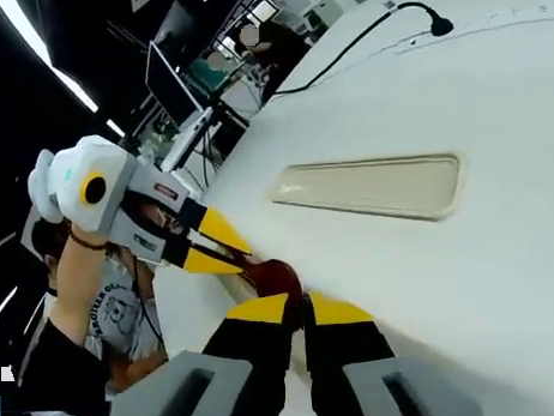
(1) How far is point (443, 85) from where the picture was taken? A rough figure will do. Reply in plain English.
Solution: Estimated at 8 in.
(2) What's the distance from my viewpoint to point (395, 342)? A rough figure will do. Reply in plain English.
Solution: I'd estimate 5 in.
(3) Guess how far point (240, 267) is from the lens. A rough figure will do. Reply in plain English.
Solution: It's about 8 in away.
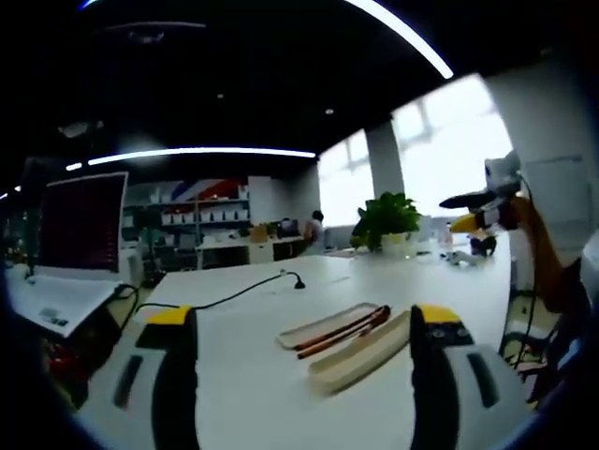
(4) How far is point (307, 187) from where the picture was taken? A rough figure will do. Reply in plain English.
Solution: Estimated at 199 in.
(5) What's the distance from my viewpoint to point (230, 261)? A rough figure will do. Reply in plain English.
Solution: I'd estimate 134 in.
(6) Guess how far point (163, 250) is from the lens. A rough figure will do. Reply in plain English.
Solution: It's about 146 in away.
